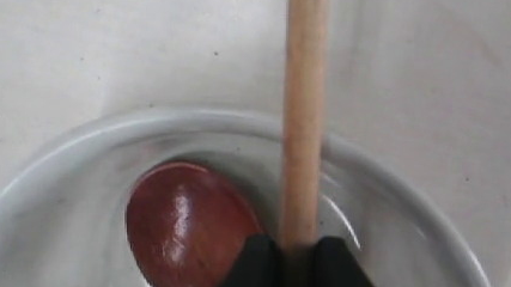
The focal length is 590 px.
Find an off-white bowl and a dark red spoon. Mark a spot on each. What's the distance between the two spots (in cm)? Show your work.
Off-white bowl: pixel (41, 229), depth ≈ 14.8 cm
Dark red spoon: pixel (184, 229), depth ≈ 15.8 cm
Difference across the image ≈ 3.4 cm
Depth difference = 15.8 - 14.8 = 1.0 cm
Straight-line distance = √(difference across the image² + depth difference²) = √(3.4² + 1.0²) = 3.5 cm
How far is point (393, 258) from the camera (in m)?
0.16
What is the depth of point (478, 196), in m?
0.17
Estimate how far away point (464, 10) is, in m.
0.16
